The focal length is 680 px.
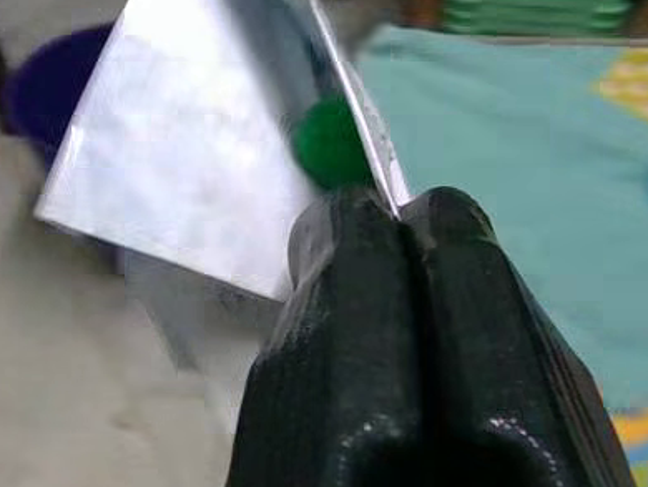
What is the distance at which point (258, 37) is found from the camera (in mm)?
123

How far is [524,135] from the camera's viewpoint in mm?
605

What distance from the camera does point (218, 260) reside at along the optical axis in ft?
0.373

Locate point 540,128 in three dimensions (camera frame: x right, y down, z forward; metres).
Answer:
(0.201, -0.106, 0.612)

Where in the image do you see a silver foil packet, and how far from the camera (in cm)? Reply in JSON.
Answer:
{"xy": [196, 120], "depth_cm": 11.7}

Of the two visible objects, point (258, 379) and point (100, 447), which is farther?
point (100, 447)

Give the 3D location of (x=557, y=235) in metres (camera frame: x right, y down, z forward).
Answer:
(0.184, -0.007, 0.528)

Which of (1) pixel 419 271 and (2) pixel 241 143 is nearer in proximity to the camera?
(1) pixel 419 271

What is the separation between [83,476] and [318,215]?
864mm

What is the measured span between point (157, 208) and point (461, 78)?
59.5cm

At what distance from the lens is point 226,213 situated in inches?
4.57

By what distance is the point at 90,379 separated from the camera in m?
0.921

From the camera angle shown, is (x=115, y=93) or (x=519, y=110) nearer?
(x=115, y=93)

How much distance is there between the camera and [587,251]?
518mm

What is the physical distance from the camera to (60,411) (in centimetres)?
89.6

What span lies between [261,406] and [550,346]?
0.092ft

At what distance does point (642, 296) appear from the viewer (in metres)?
0.492

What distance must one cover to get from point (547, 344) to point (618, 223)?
522mm
